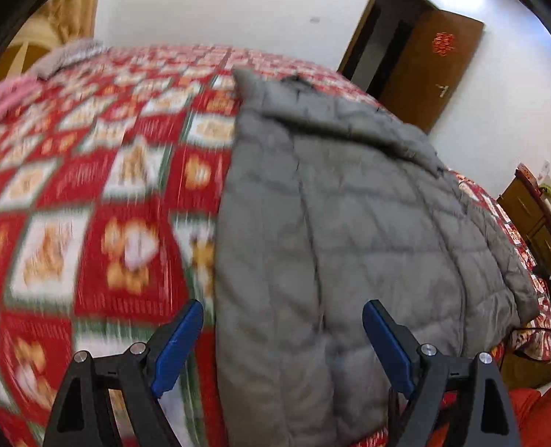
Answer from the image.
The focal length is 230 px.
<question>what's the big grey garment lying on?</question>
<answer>it's lying on a bed with a red patterned cover.</answer>
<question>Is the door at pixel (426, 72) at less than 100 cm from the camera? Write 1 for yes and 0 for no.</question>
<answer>0</answer>
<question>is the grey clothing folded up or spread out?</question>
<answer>it's spread out lengthwise.</answer>
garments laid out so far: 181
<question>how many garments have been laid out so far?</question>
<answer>181 garments</answer>
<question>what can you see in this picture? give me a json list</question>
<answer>["bed", "red patterned bed cover", "grey garment", "brown door", "wooden furniture", "pillows", "blue gripper fingers"]</answer>
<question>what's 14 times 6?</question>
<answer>14 times 6 is 84.</answer>
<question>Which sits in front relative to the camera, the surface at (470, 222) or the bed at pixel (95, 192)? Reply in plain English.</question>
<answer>The closer one is the bed at pixel (95, 192).</answer>
